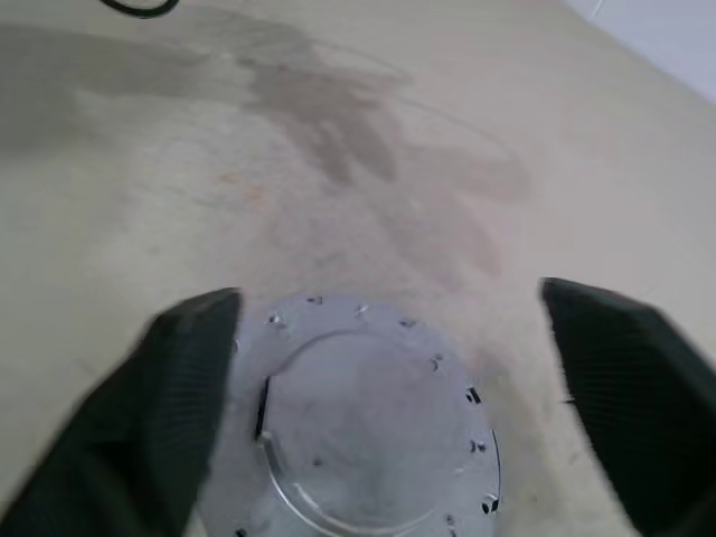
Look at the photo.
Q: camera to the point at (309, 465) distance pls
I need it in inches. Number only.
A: 4.0
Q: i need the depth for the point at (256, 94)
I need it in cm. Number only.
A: 27.7
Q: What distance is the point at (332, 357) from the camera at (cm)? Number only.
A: 12.3
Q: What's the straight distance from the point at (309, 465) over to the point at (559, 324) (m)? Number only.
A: 0.064
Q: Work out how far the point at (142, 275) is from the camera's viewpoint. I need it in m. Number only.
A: 0.170
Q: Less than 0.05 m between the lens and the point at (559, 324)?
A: No
